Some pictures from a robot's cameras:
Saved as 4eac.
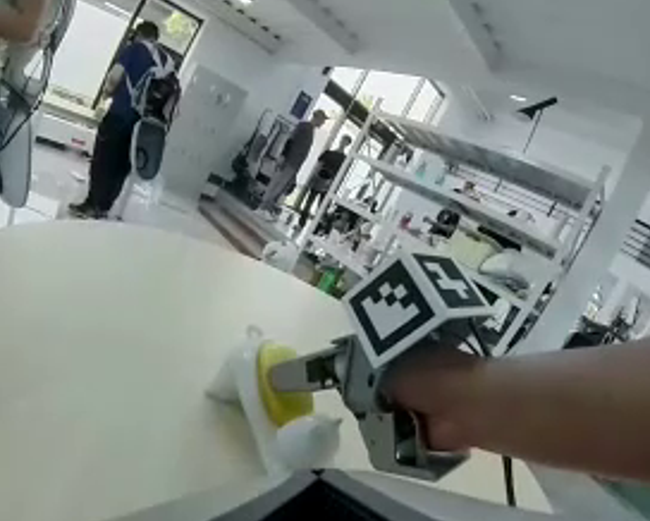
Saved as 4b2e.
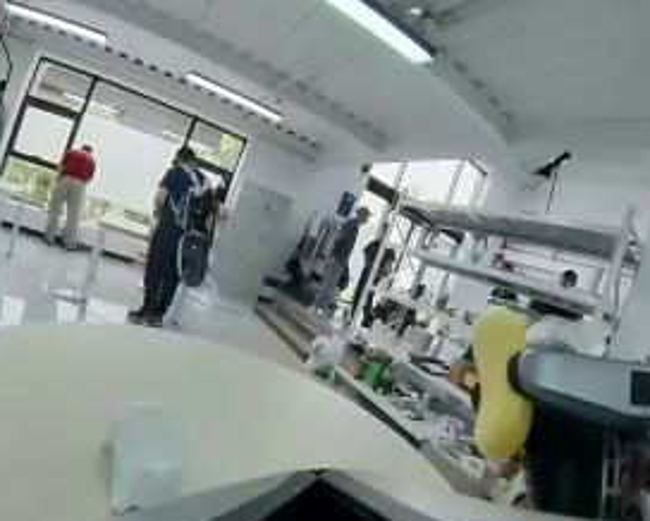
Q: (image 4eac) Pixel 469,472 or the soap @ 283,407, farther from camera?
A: pixel 469,472
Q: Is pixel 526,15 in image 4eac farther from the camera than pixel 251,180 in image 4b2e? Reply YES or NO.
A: NO.
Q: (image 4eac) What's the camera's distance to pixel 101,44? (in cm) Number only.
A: 437.1
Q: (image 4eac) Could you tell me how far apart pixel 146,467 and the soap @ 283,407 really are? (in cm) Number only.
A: 14.0
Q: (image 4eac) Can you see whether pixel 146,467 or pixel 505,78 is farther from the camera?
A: pixel 505,78
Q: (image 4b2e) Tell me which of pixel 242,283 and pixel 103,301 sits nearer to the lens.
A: pixel 103,301
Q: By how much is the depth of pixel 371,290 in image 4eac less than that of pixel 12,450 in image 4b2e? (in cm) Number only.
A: 5.1
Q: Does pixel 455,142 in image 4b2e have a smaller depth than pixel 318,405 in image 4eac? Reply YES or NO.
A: NO.
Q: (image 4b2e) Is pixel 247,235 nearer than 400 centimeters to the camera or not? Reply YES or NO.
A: NO.
